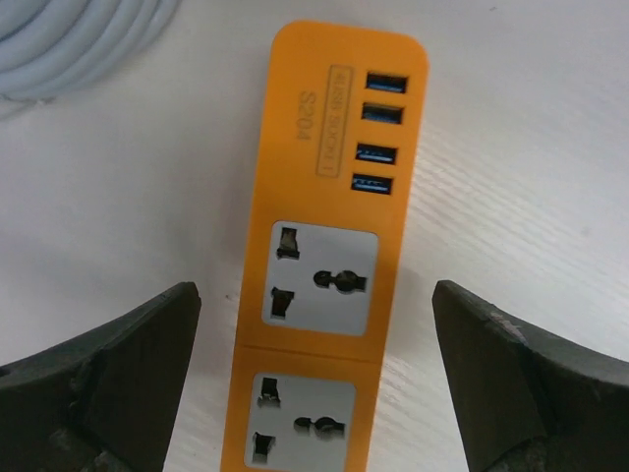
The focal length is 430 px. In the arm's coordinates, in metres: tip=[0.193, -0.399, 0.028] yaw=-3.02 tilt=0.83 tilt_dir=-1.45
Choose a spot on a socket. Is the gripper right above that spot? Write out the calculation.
Socket: at (321, 280)
Spot straight below the gripper: (315, 290)
Gap right in the picture ≈ 0.002 m
Gap up in the picture ≈ 0.005 m
Picture right, in the arm's axes = (cos(yaw), sin(yaw)) = (cos(-3.02), sin(-3.02)) = (-0.993, -0.121)
Picture up, in the arm's axes = (-sin(yaw), cos(yaw)) = (0.121, -0.993)
Move = gap right × picture right + gap up × picture up = 0.002 × (-0.993, -0.121) + 0.005 × (0.121, -0.993) = (-0.001, -0.005) m
Target = tip + move = (0.193, -0.399) + (-0.001, -0.005) = (0.192, -0.404) m
Length of the move = √((-0.001)² + (-0.005)²) = 0.005 m
Lined up (within 0.02 m)? 0.005 < 0.02, so yes
